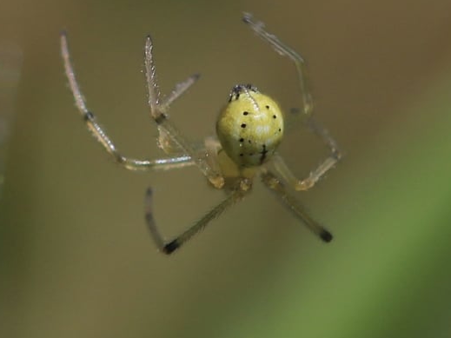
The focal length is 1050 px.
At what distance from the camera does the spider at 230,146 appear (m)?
I'd say 0.050 m.
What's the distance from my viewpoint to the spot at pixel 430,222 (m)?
It's roughly 0.053 m from the lens.
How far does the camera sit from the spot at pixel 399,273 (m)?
About 0.053 m from the camera.
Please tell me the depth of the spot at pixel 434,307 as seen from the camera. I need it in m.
About 0.052 m from the camera.
